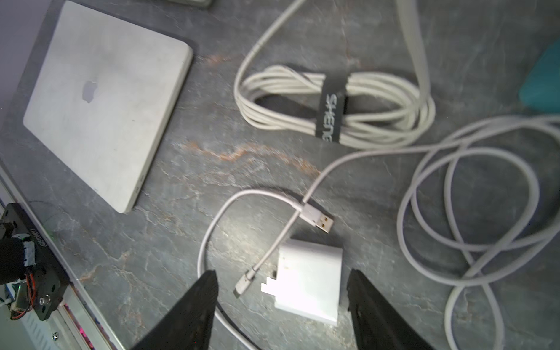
Euclidean distance the surface at (295, 12) to the surface at (298, 96) (cm) = 8.5
depth to the surface at (298, 96) (cm) = 19.7
distance from camera to the surface at (295, 12) (cm) = 20.4
the surface at (220, 93) observed depth (cm) = 22.6
sensor-to-surface at (345, 272) distance (cm) = 17.3
spatial distance the surface at (77, 176) to the surface at (482, 210) (cm) = 48.2
depth to the surface at (482, 210) (cm) = 14.6
sensor-to-surface at (288, 178) distance (cm) = 19.4
